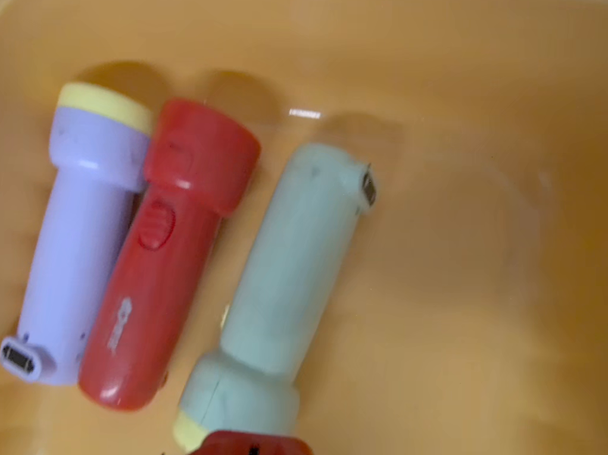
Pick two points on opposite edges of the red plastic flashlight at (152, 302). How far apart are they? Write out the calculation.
True size ≈ 12.2 cm
Edge pixels: (117, 409), (217, 111)
Apparent size = √((217 − 117)² + (409 − 111)²) = 314 px
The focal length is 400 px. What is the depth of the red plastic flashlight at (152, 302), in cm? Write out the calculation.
Depth = focal length × true size ÷ apparent size = 400 × 12.2 ÷ 314 = 15.5 cm
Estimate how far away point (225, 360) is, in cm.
15.2
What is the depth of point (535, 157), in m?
0.17
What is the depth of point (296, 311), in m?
0.16
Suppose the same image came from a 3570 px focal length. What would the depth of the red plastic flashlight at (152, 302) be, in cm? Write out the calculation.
Depth = focal length × true size ÷ apparent size = 3570 × 12.2 ÷ 314 = 138.7 cm
